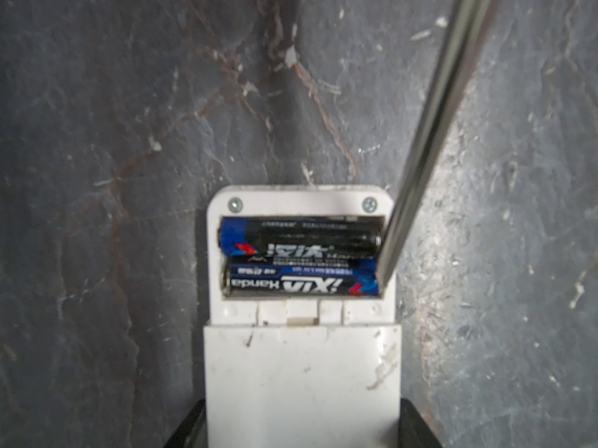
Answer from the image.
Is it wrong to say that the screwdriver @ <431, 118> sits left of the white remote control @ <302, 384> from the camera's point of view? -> yes
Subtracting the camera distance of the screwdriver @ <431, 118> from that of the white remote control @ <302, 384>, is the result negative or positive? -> positive
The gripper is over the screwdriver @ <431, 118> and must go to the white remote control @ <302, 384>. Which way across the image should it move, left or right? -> left
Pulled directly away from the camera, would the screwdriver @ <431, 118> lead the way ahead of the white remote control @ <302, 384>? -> no
